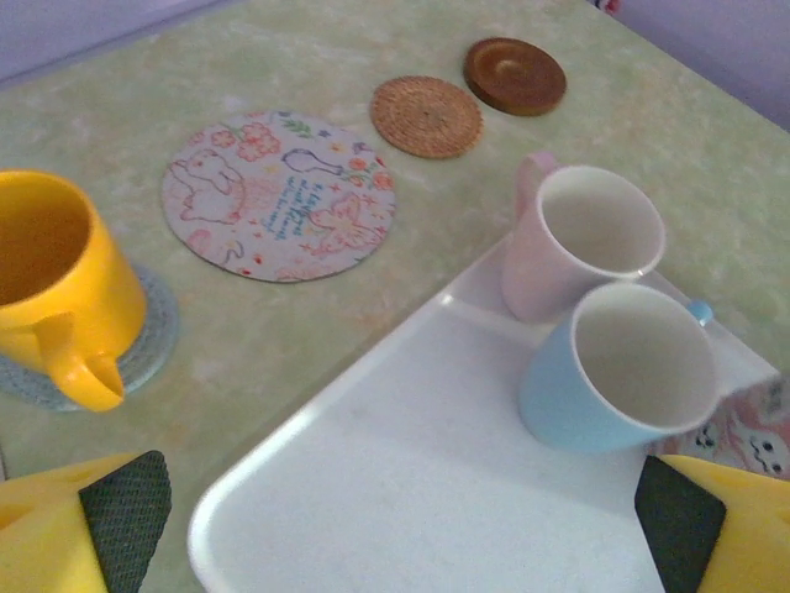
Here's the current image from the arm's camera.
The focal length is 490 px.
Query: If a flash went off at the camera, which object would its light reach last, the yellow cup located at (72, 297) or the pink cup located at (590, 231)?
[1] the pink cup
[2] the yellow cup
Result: 1
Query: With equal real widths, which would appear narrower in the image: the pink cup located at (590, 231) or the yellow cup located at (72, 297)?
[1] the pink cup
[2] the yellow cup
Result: 1
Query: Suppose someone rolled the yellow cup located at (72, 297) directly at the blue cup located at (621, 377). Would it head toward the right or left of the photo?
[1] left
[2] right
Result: 2
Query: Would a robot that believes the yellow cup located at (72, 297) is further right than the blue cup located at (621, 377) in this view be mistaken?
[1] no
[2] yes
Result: 2
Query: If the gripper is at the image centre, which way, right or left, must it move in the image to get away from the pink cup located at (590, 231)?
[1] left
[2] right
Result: 1
